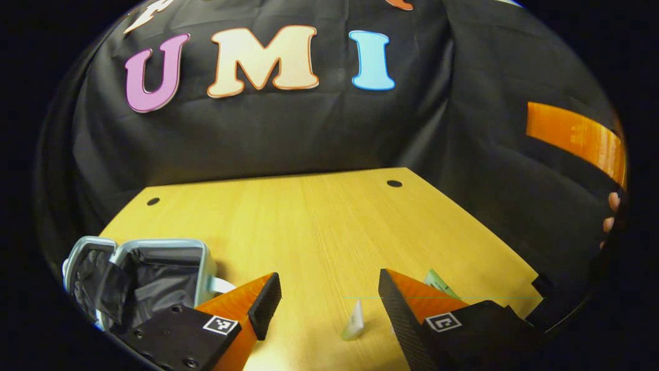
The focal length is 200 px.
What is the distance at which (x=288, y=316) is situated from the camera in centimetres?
23.5

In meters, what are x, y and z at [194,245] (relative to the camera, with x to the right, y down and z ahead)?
(-0.226, 0.113, 0.267)

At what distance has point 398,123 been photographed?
69.3cm

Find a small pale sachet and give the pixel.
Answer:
(354,321)

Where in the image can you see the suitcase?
(141, 276)

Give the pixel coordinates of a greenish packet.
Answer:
(441, 284)

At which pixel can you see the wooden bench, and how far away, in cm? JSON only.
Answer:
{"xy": [329, 223], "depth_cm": 45.2}

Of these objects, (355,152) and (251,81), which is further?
(355,152)

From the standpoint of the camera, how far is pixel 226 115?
529mm

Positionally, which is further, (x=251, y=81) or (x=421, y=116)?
(x=421, y=116)

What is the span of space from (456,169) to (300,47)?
2.810 ft

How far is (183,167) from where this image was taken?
56.1 cm

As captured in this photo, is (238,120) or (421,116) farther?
(421,116)

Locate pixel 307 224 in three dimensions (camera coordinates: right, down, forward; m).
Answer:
(-0.051, 0.101, 0.446)

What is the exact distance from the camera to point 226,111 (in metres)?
0.523

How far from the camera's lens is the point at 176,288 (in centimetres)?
21.9

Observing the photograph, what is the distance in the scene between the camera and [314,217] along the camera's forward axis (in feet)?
1.556

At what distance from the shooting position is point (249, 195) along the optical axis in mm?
557

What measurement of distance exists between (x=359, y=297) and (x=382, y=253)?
0.391ft

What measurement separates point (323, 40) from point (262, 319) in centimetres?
75.0

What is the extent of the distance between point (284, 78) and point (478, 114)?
2.659 ft
